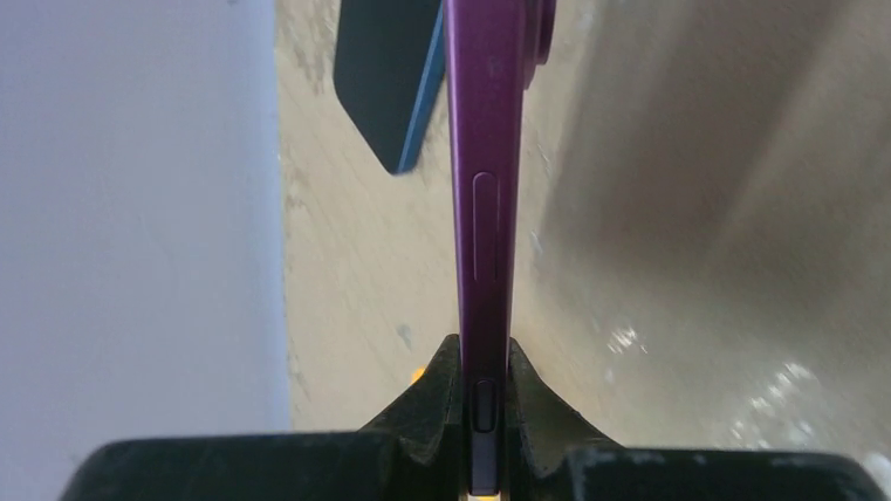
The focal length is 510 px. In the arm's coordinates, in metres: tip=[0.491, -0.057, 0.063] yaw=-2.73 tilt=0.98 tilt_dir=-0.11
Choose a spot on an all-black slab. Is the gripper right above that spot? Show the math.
All-black slab: at (386, 69)
Where the gripper would land: (596, 330)
Gap right in the picture ≈ -0.111 m
Gap up in the picture ≈ 0.084 m
Picture right, in the arm's axes = (cos(yaw), sin(yaw)) = (cos(-2.73), sin(-2.73)) = (-0.916, -0.400)
Picture up, in the arm's axes = (-sin(yaw), cos(yaw)) = (0.400, -0.916)
Move = gap right × picture right + gap up × picture up = -0.111 × (-0.916, -0.400) + 0.084 × (0.400, -0.916) = (0.135, -0.033) m
New position = tip + move = (0.491, -0.057) + (0.135, -0.033) = (0.626, -0.090) m
Distance to move = √(0.135² + (-0.033)²) = 0.139 m
Lined up (within 0.02 m)? 0.139 ≥ 0.02, so no
